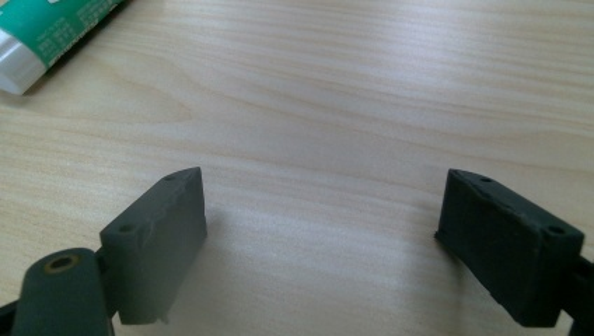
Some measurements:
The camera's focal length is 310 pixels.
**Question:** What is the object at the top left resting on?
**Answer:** A light wooden surface

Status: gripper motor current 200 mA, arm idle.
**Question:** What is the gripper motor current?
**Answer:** The gripper motor current is 200 mA.

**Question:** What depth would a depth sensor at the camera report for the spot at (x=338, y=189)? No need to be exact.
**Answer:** 0.11 meters

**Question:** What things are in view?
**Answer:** Two gripper jaws, a green and white tube-shaped object, a wood-grain surface

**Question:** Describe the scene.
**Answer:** Two dark gripper jaws reach in from the left and right over a pale wood-grain surface, with nothing between them. A green and white tube-shaped object is partly visible in the top left corner.

